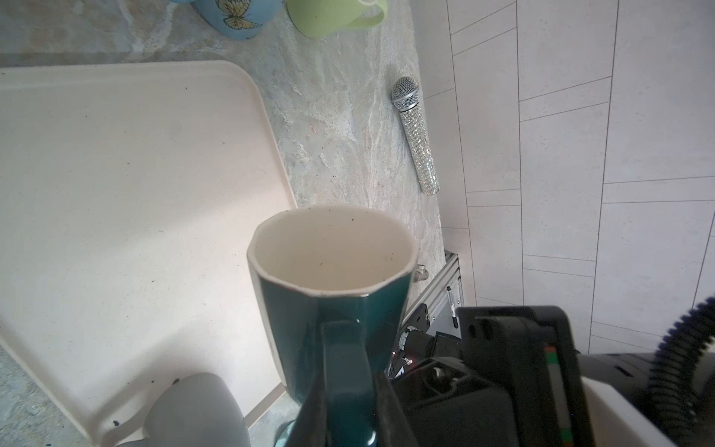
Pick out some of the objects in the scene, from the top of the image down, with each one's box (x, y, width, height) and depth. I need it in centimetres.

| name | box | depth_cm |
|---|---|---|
| white tray | [0, 61, 295, 384] | 22.6 |
| silver glitter microphone | [391, 76, 48, 119] | 44.9 |

